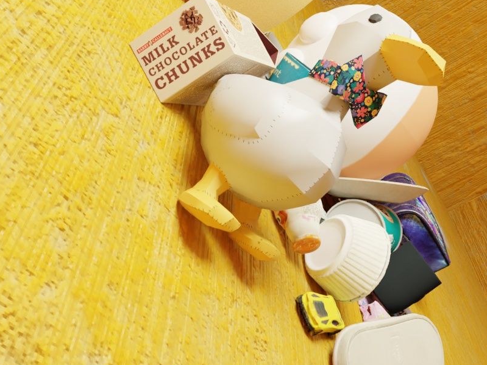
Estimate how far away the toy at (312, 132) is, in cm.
54.7
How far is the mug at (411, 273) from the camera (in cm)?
90.8
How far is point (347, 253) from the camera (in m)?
0.695
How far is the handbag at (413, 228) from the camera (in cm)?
120.3
